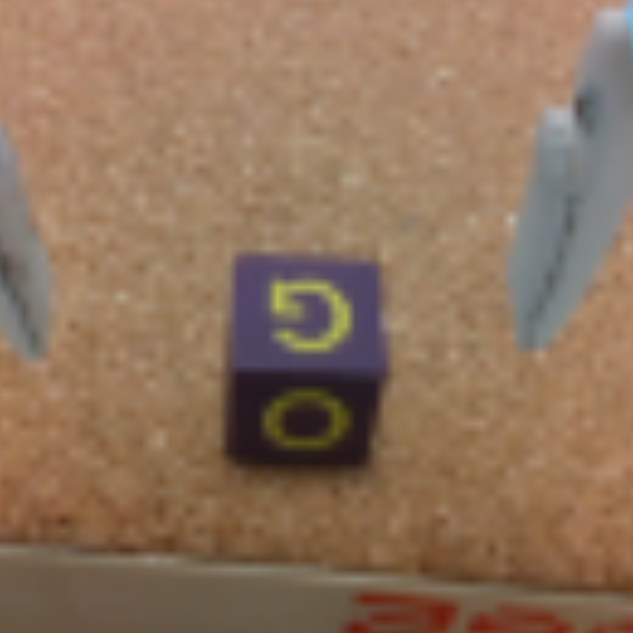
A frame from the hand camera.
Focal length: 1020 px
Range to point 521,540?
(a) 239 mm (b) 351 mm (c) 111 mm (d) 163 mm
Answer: (a) 239 mm
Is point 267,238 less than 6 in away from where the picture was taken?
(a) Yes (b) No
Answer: (b) No
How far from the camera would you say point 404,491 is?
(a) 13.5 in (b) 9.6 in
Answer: (b) 9.6 in
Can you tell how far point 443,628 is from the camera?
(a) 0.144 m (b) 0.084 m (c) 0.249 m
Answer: (c) 0.249 m
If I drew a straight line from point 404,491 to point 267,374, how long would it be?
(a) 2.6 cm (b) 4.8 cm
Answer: (b) 4.8 cm
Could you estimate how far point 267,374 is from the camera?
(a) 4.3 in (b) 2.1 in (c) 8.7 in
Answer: (c) 8.7 in
